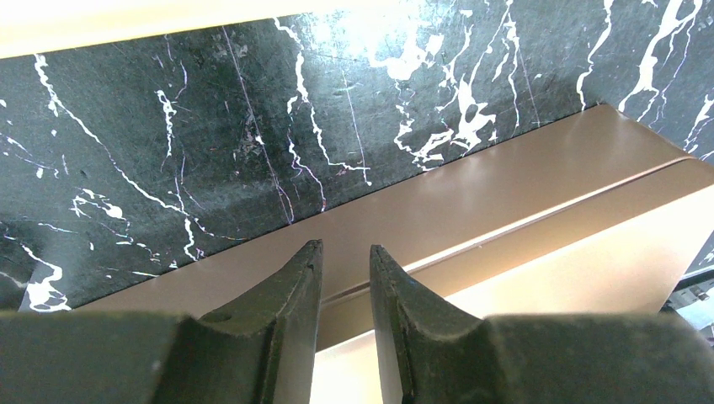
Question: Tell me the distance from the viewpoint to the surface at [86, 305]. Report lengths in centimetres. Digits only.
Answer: 18.4

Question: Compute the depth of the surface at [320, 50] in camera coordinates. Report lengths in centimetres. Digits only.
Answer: 13.1

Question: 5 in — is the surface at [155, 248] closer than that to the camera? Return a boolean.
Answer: False

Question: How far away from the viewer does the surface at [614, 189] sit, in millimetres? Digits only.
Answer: 153

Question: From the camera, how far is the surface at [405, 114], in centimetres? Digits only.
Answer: 16.0

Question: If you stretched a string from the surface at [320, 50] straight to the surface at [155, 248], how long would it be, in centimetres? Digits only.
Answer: 12.0

